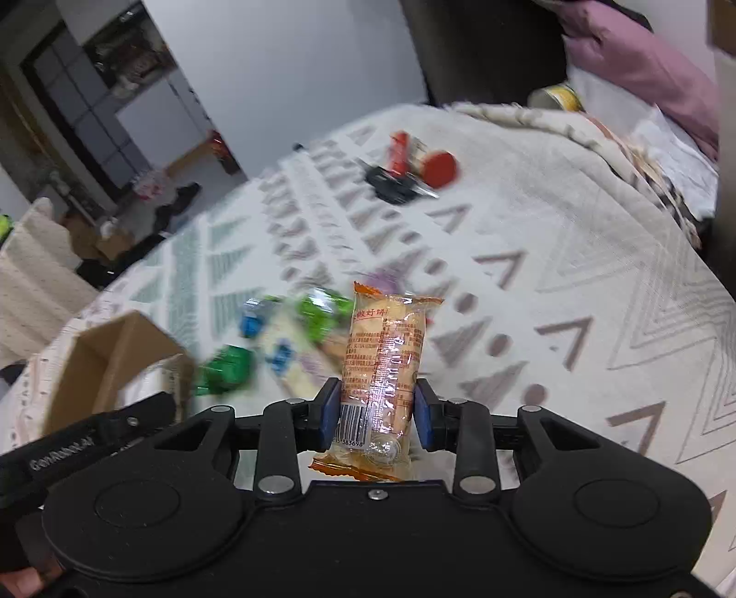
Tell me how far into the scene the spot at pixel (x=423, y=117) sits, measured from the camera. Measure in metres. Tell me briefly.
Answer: Depth: 0.432 meters.
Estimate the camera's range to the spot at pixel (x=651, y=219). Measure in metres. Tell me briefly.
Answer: Somewhere near 0.206 meters.
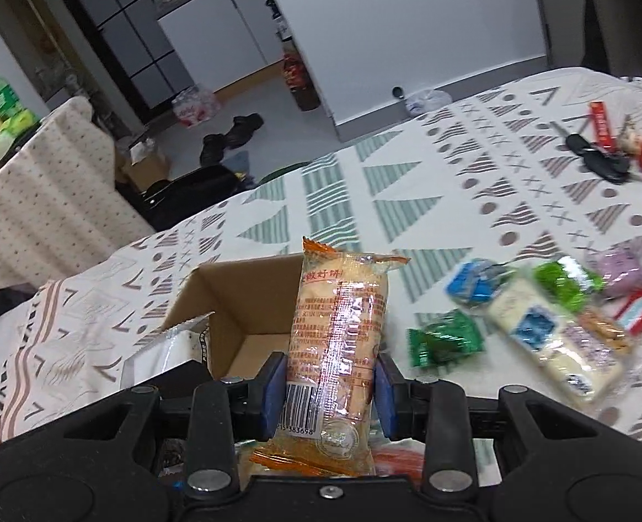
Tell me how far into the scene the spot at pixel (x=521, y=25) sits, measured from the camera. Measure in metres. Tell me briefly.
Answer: Depth: 1.247 meters.
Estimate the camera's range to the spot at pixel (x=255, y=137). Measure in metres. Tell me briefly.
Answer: Somewhere near 1.911 meters.
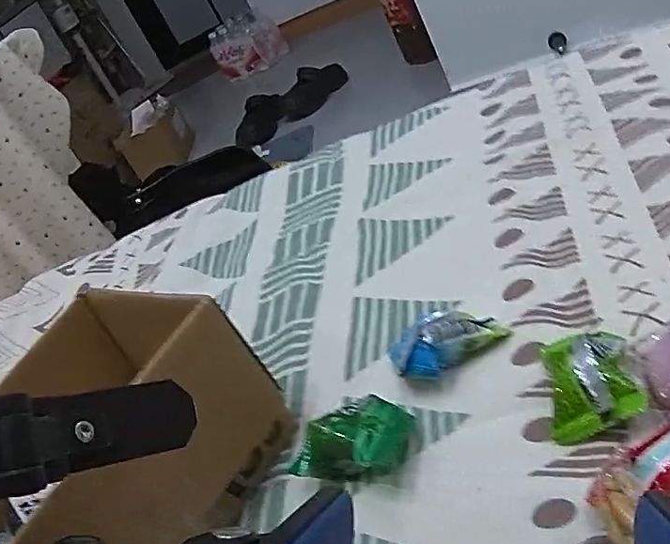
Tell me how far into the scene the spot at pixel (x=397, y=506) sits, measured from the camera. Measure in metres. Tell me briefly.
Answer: Depth: 0.309 meters.
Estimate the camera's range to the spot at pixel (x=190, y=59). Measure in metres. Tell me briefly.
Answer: Somewhere near 3.375 meters.
